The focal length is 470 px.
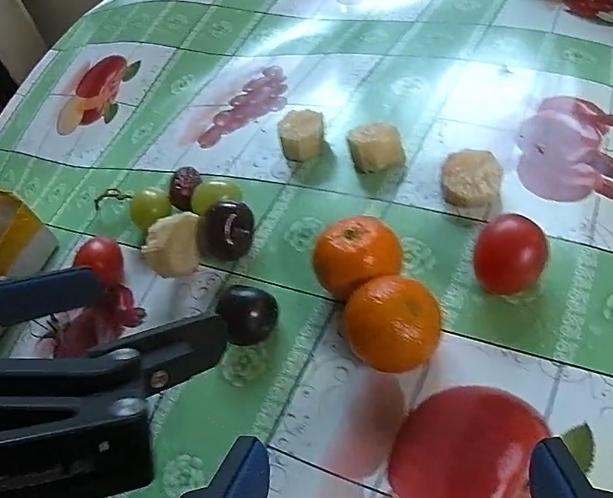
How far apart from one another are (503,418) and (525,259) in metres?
0.06

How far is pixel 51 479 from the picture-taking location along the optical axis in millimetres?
86

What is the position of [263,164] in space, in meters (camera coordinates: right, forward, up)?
(-0.026, 0.278, 0.050)

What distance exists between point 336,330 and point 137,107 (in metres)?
0.30

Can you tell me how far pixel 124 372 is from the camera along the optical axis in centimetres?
10.8

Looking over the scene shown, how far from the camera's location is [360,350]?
167 mm

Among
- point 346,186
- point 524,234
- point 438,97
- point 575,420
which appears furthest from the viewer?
point 438,97

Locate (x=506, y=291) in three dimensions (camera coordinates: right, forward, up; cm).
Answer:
(7.6, 17.0, -1.5)

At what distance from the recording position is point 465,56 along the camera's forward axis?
0.29 metres

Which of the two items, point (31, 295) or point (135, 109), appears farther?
point (135, 109)

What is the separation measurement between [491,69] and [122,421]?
0.29m

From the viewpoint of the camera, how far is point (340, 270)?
0.604 feet

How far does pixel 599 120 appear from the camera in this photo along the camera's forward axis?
0.739 feet

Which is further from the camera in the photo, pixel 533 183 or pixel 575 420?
pixel 533 183

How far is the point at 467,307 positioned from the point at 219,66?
0.31 metres

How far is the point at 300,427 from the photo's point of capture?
17.5cm

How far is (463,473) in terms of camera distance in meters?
0.14

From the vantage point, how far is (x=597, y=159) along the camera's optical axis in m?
0.21

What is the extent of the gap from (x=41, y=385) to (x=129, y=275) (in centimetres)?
17.0

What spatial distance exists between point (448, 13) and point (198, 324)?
1.072 feet

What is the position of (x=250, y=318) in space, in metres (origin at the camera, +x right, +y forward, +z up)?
(-0.023, 0.193, -0.028)

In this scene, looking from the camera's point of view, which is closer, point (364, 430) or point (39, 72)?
point (364, 430)

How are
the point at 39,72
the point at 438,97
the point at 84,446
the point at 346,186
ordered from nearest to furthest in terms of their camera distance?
1. the point at 84,446
2. the point at 346,186
3. the point at 438,97
4. the point at 39,72
